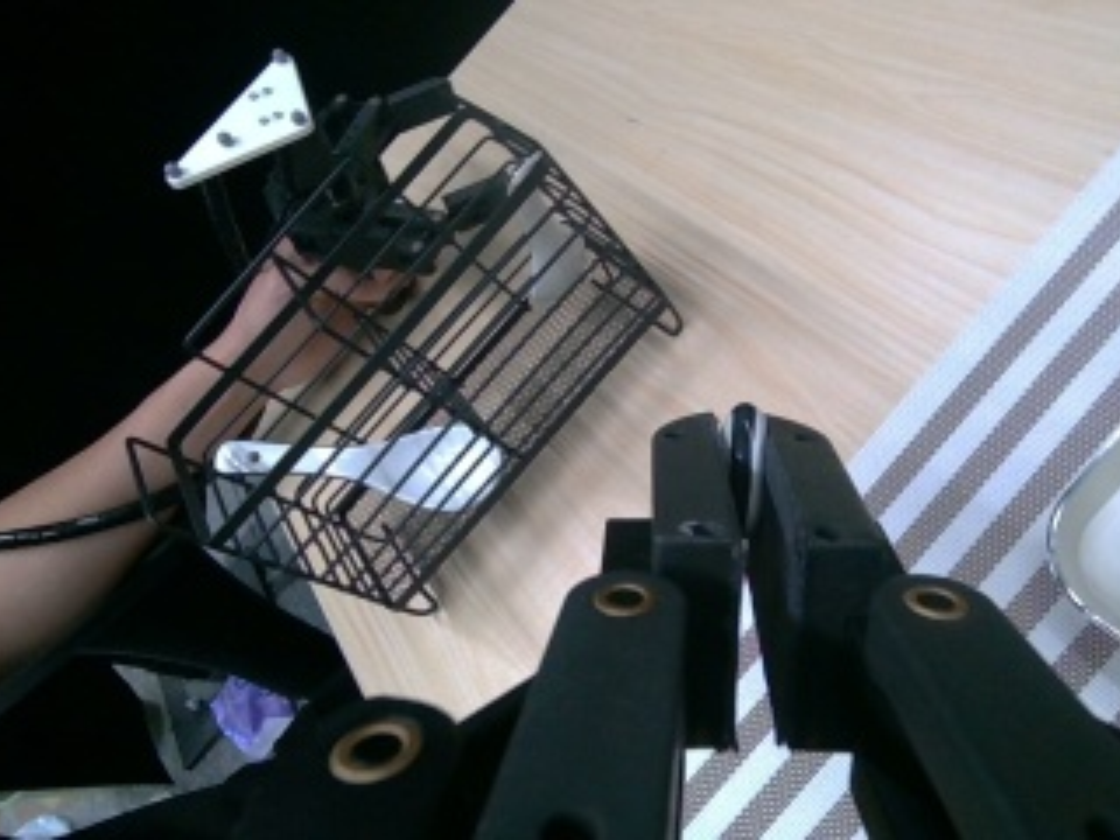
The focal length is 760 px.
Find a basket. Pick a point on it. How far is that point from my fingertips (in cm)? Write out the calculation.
Where the fingertips would meet: pixel (717, 464), depth ≈ 11.2 cm
Basket: pixel (551, 323), depth ≈ 44.0 cm
Ahead = object depth - fingertip depth = 44.0 - 11.2 = 32.8 cm
Right of the fingertips ≈ -7.0 cm
Down from the fingertips ≈ -6.2 cm
Total distance = √(ahead² + right² + down²) = √(32.8² + (-7.0)² + (-6.2)²) = 34.1 cm
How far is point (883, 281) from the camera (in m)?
0.348
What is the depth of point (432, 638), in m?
0.388
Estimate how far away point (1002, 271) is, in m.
0.322
